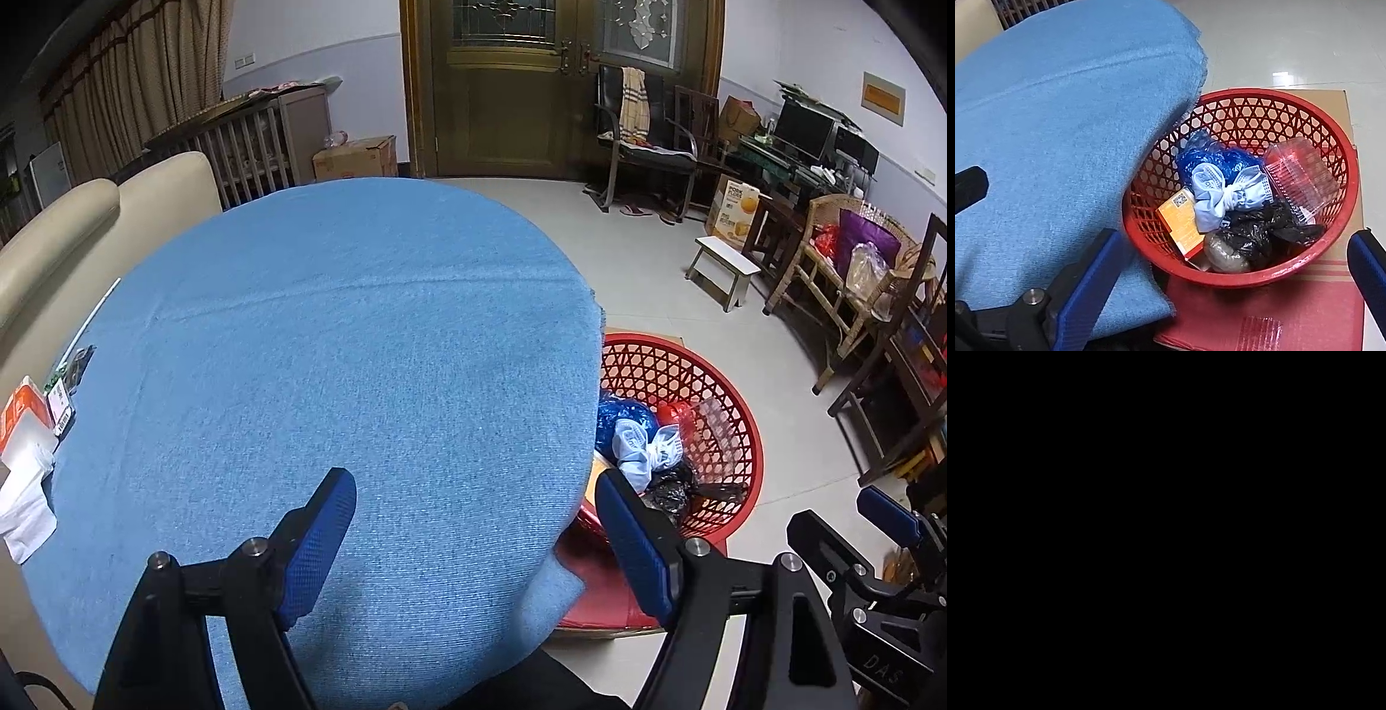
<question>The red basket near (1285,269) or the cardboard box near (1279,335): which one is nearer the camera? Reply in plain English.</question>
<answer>The red basket, it seems.</answer>
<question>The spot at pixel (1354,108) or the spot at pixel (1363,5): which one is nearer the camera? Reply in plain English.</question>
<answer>The spot at pixel (1354,108), it seems.</answer>
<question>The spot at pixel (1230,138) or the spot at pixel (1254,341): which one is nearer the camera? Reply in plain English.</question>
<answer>The spot at pixel (1254,341), it seems.</answer>
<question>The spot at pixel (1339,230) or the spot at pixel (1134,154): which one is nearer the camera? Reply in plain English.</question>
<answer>The spot at pixel (1339,230), it seems.</answer>
